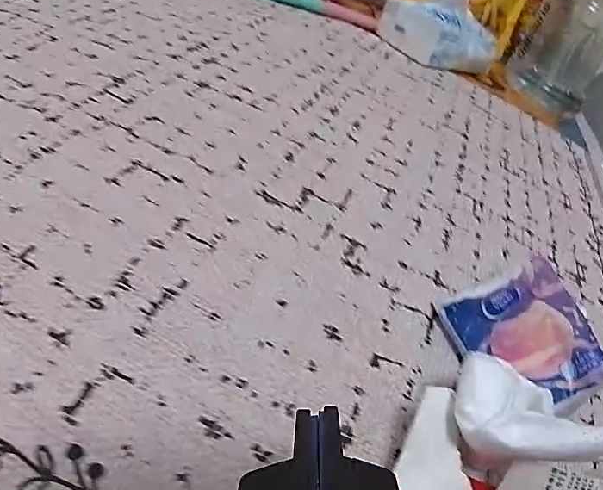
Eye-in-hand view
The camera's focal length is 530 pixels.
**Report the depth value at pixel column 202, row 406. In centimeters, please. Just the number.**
16.9

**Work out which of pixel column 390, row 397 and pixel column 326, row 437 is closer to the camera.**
pixel column 326, row 437

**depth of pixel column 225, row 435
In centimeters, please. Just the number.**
16.3

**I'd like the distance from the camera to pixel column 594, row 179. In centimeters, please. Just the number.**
50.8

